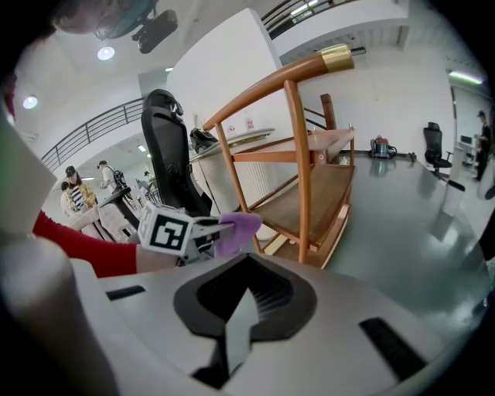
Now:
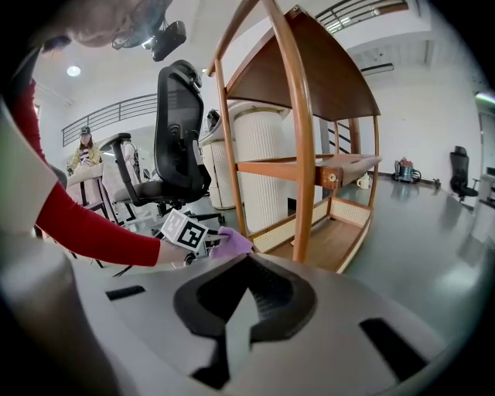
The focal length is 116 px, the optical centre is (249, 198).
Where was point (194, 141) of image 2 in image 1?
[190, 173]
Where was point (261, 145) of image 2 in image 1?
[254, 170]
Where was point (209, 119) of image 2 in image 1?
[194, 139]
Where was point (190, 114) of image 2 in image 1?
[178, 144]
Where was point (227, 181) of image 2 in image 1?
[222, 192]
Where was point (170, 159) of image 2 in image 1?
[178, 201]
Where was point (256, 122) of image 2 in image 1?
hidden
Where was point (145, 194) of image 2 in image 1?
hidden
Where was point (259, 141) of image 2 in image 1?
[253, 167]
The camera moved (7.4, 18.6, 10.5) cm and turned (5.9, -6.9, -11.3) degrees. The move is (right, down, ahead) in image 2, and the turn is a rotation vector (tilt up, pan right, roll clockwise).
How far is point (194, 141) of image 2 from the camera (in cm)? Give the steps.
Same point in image 1: (190, 173)
Lens distortion: too large to triangulate
Depth by eye ≈ 57.5 cm
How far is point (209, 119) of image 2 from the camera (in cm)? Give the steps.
Same point in image 1: (194, 139)
Lens distortion: too large to triangulate
Depth by eye ≈ 84.2 cm
